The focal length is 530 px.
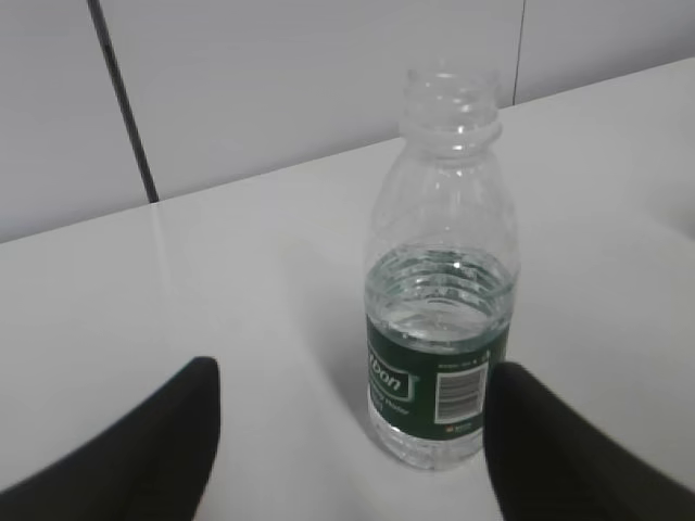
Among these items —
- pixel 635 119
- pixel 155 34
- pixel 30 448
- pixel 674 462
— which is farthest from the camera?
pixel 635 119

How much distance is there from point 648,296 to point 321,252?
213 millimetres

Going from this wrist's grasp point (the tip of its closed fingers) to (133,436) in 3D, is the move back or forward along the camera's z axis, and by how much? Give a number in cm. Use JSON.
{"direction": "back", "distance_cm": 3.6}

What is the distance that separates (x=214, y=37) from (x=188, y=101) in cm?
5.6

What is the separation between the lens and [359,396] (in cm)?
27.7

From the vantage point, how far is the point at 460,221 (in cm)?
41.1

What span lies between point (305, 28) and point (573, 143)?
0.273m

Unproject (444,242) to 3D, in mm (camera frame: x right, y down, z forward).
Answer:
(35, 0, 194)

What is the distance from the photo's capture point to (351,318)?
1.077 ft

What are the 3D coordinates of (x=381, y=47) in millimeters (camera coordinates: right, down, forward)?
(32, -183, 500)

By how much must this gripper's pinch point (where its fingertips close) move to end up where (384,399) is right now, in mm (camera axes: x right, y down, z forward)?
(13, 31, 104)

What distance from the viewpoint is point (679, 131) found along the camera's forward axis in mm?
520

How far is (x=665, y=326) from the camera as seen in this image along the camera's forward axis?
12.06 inches

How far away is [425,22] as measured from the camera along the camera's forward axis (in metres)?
0.508

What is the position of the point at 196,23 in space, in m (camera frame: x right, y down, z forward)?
(-0.118, -0.170, 0.417)

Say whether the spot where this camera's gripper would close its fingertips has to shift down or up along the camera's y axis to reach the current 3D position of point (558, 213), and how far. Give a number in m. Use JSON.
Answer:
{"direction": "up", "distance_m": 0.058}

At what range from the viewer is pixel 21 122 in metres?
0.401

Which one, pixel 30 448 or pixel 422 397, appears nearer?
pixel 422 397

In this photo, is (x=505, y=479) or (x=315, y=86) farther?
(x=315, y=86)

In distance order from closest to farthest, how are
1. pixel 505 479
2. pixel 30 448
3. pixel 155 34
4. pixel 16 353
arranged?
1. pixel 505 479
2. pixel 30 448
3. pixel 16 353
4. pixel 155 34

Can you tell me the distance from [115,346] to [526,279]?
259 millimetres

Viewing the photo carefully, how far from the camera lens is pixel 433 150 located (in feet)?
0.570

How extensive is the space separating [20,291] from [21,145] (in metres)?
0.116

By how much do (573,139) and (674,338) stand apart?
27.3 centimetres

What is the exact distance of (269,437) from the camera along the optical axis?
0.260 meters

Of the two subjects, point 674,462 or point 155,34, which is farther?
point 155,34

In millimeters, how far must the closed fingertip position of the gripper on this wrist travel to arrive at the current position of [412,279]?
84
